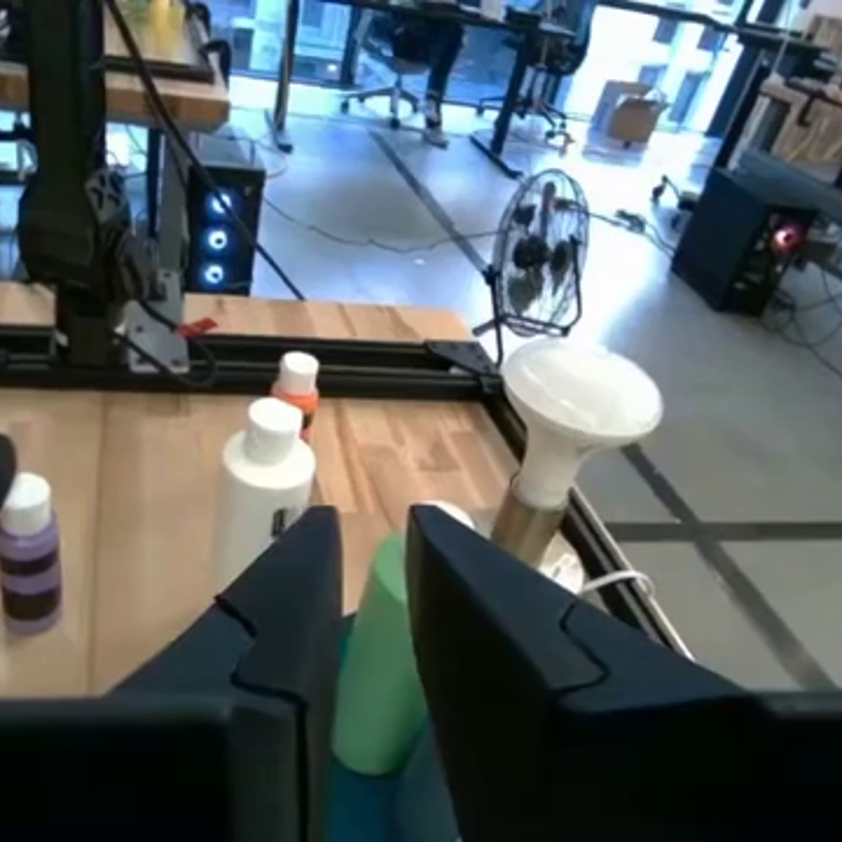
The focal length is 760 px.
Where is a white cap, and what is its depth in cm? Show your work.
Position in the image: (26, 515)
Edge pixels: (20, 535), (39, 477)
Span in the image = √((39 - 20)² + (535 - 477)²) = 61 px
Actual span ≈ 3.1 cm
Depth = focal length × actual span / span in the image = 760 × 3.1 / 61 = 38.6 cm
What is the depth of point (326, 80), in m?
4.636
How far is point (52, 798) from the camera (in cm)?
3.4
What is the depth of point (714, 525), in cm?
203.2
